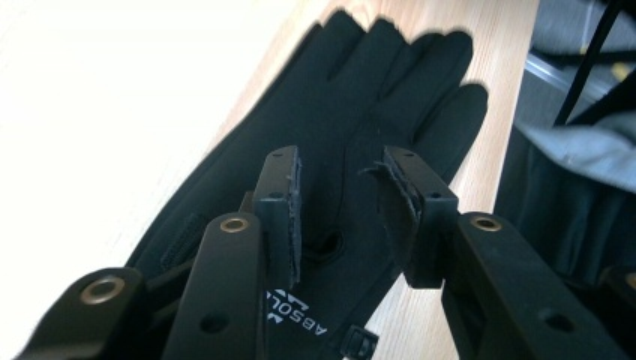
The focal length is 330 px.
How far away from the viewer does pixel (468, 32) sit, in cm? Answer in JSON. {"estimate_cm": 21.3}
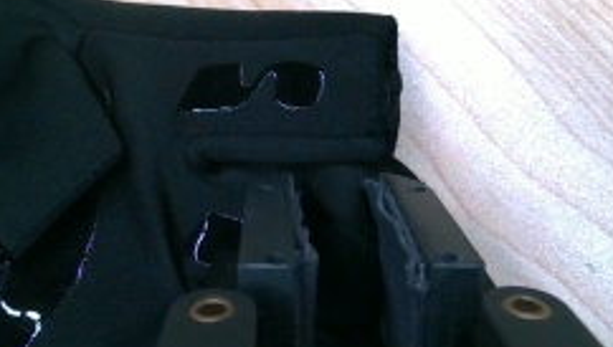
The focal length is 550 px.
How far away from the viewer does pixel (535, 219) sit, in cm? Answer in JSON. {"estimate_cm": 11.4}
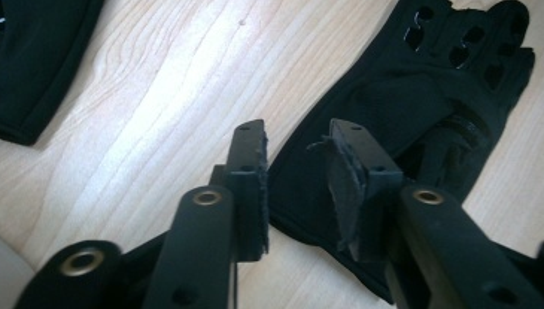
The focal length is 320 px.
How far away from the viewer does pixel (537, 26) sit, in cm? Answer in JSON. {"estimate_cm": 23.1}
